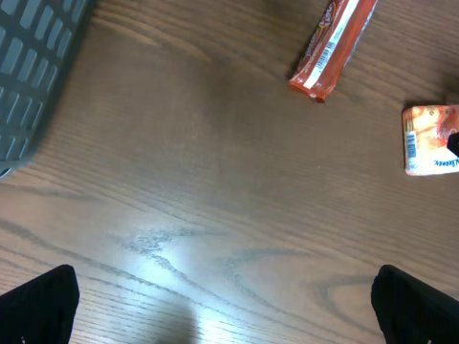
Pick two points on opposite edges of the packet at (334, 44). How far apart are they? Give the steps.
Real span ~ 4.7 cm
Edges: (313, 33), (351, 53)
Span in the image = sqrt((351 - 313)**2 + (53 - 33)**2) = 43 px
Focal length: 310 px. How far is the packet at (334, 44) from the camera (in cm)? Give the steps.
Depth = focal length * real span / span in the image = 310 * 4.7 / 43 = 33.9 cm
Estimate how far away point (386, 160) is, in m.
0.36
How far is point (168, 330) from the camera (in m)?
0.35
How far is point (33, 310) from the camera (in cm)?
7.5
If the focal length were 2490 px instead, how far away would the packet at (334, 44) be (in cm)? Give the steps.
Depth = focal length * real span / span in the image = 2490 * 4.7 / 43 = 272.2 cm
